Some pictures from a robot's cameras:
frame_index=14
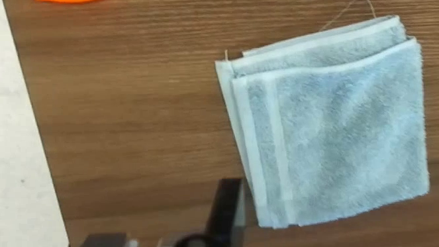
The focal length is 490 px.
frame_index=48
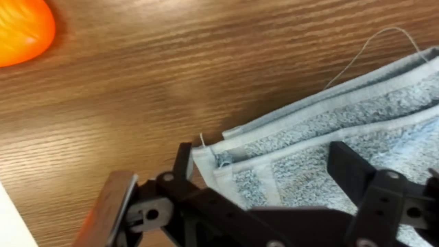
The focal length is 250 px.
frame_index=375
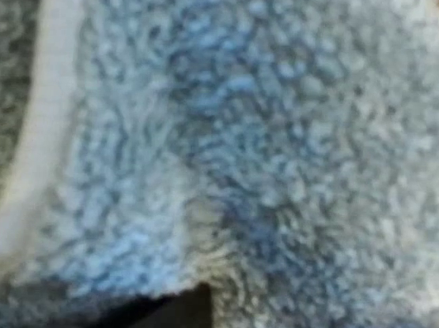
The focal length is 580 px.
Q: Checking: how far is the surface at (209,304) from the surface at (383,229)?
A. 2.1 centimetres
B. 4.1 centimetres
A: B
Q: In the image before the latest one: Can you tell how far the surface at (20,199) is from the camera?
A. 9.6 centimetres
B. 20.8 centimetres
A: B
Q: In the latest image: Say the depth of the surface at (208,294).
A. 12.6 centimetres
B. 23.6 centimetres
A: A
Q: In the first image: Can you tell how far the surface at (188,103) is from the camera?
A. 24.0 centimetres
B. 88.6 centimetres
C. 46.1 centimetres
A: C
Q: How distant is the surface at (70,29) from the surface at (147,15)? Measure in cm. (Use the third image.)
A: 1.2 centimetres
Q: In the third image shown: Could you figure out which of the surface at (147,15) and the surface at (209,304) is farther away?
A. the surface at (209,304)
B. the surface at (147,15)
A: A
